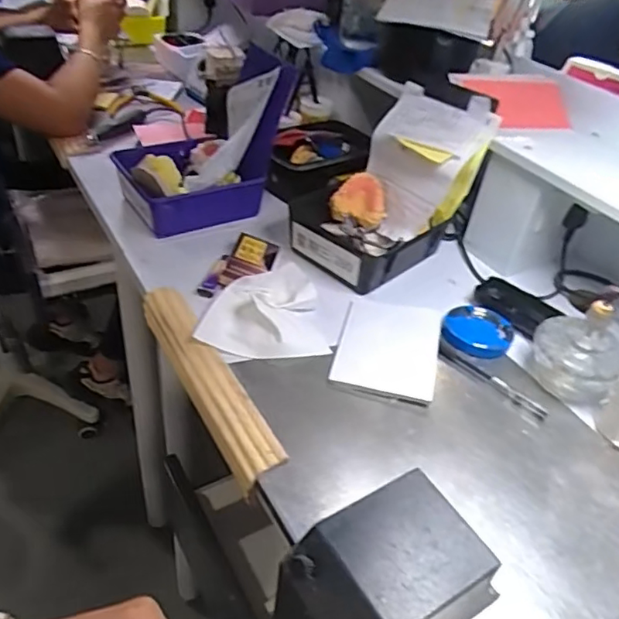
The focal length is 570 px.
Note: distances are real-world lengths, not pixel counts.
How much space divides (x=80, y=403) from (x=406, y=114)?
1.074 m

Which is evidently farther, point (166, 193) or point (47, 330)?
point (47, 330)

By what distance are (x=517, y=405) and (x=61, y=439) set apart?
119.6 cm

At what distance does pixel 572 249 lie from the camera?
76.8 cm

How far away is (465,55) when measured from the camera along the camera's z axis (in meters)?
0.782

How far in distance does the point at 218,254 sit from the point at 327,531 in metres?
0.444

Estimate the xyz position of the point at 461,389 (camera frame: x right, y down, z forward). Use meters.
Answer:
(0.160, 0.084, 0.595)

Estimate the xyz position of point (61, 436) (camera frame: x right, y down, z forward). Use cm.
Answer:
(-61.8, 31.7, 141.0)

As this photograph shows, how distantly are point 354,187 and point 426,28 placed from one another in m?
0.223

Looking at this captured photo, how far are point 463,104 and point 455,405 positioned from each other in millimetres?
391

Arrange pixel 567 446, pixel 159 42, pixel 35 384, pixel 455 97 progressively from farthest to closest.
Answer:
pixel 35 384 → pixel 159 42 → pixel 455 97 → pixel 567 446

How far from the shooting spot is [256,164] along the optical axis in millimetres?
800

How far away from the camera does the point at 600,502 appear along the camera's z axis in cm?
49.8

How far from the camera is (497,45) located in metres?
0.769

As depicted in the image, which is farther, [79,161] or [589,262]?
[79,161]

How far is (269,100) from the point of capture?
0.729m

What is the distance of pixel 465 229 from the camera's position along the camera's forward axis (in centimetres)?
81.8

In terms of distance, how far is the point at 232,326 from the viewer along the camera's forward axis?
0.626 meters

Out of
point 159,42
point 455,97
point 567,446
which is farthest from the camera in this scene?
point 159,42

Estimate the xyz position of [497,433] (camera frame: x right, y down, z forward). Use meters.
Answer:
(0.184, 0.121, 0.553)

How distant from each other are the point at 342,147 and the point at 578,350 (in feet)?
1.642

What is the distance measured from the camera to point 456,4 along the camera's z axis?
2.715 ft

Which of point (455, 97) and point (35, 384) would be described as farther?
point (35, 384)
